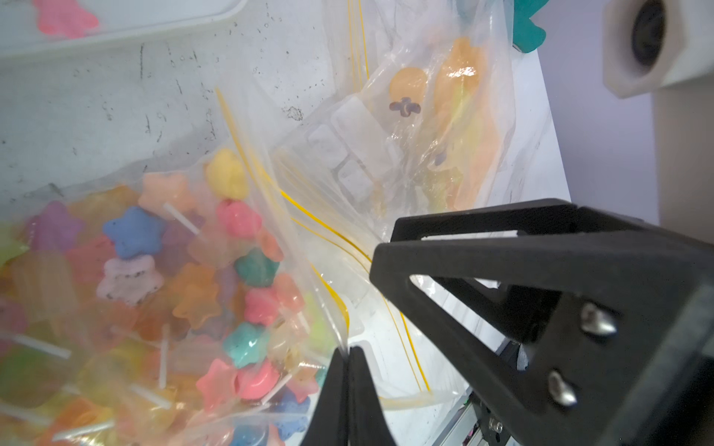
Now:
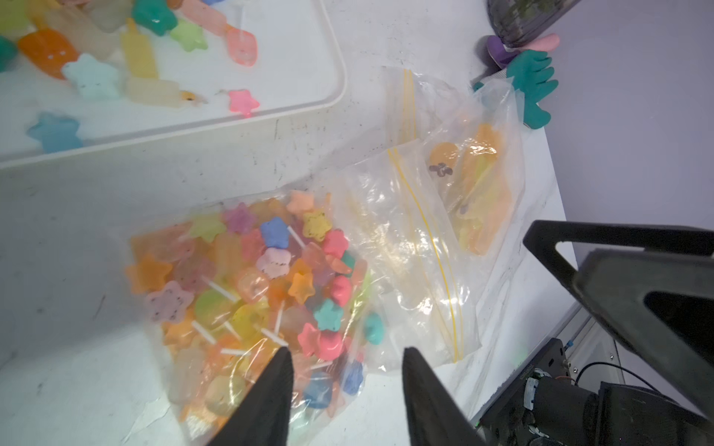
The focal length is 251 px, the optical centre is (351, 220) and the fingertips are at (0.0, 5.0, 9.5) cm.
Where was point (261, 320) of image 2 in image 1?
[130, 371]
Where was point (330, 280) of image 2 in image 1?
[244, 284]
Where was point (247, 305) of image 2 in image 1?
[99, 354]
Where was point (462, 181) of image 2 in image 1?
[435, 118]
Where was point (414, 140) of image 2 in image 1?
[367, 71]
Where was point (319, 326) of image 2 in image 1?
[234, 362]
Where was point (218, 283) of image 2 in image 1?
[34, 334]
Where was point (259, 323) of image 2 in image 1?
[125, 376]
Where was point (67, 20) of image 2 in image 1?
out of view
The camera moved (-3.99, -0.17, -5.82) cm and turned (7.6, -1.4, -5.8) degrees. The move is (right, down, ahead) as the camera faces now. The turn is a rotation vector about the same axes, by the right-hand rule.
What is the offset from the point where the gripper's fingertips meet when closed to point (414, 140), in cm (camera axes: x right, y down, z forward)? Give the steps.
In image 1: (367, 71)
Lens distortion: small
Corrected for the turn = (367, 71) rotated by (-7.6, 1.4, 5.8) degrees = (384, 115)
Disparity in x = 384 - 414 = -30 px
Pixels from centre = 384 - 351 = 33 px
Depth = (focal length · move right - pixels from centre · move ahead) / disparity = (251 · (-3.99) - 33 · (-5.82)) / (-30) = (-1001.49 - (-192.06)) / (-30) = -809.43 / (-30) = 27.0 cm
Right of the camera ≈ 6.8 cm
Down from the camera ≈ -8.0 cm
From the fingertips = (right, down, depth) - fingertips = (6.8, -8.0, 27.0) - (0.0, 5.0, 9.5) = (6.8, -13.0, 17.5) cm
Between the fingers? no
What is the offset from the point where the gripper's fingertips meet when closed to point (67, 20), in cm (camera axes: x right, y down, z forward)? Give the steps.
In image 1: out of view, so can't triangulate
Depth by eye ≈ 13.9 cm
Right of the camera ≈ -15.8 cm
Down from the camera ≈ -10.4 cm
From the fingertips = (right, down, depth) - fingertips = (-15.8, -10.4, 13.9) - (0.0, 5.0, 9.5) = (-15.8, -15.4, 4.4) cm
Between the fingers? no
